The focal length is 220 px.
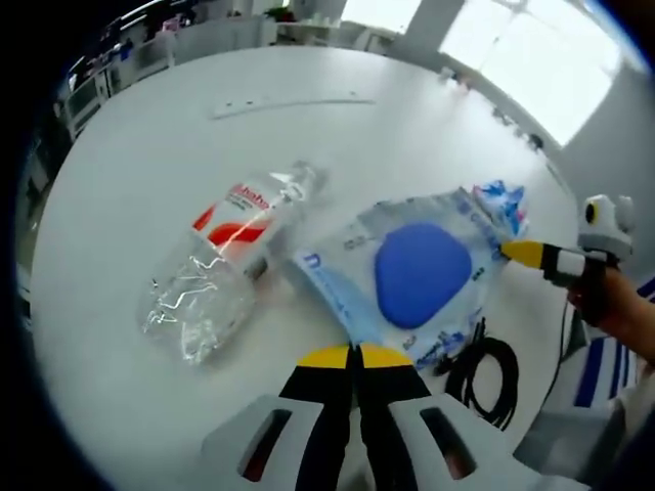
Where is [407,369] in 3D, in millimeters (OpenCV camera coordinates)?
(27, 52, 84)

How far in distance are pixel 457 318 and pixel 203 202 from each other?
0.25 metres

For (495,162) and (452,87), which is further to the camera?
(452,87)

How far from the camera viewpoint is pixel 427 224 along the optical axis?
0.19 meters

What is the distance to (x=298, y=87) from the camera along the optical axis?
0.31 metres

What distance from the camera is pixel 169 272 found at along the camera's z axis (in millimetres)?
129

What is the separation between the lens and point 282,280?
15.4 centimetres

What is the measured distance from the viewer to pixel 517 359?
0.17 metres

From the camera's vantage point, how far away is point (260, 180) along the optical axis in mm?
123

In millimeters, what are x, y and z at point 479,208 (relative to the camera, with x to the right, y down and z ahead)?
(173, -58, 244)

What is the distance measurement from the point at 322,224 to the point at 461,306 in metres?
0.14

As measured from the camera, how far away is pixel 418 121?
352 millimetres

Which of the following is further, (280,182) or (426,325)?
(426,325)

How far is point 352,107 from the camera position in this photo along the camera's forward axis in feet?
1.01

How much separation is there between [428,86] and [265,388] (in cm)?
89.2

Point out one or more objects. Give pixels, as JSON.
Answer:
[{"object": "white table", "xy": [133, 174]}, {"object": "black cable", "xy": [489, 376]}, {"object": "crushed clear bottle", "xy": [230, 256]}]

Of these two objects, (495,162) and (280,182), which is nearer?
(280,182)

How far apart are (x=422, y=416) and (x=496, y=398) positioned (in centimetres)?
18.4
